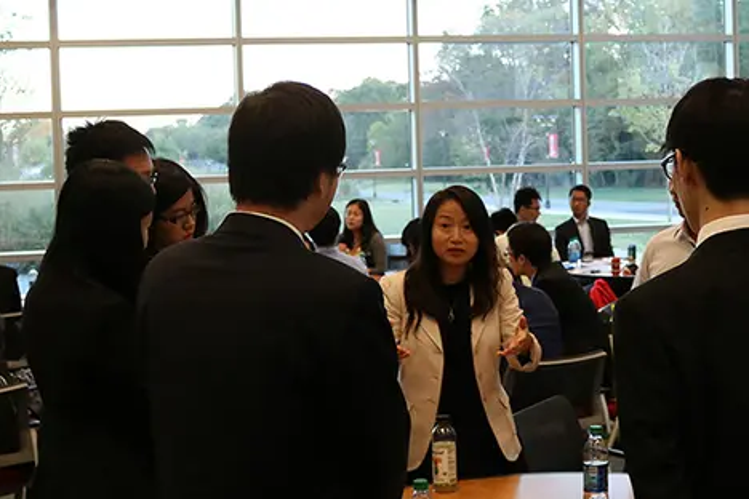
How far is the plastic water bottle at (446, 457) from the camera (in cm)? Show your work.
Endpoints: (443, 414), (445, 491)
Real size ≈ 21.1 cm
Size in pixels = √((445 - 443)² + (491 - 414)²) = 77 px
Focal length ≈ 1180 px
Depth = focal length × real size / size in pixels = 1180 × 21.1 / 77 = 323.4 cm
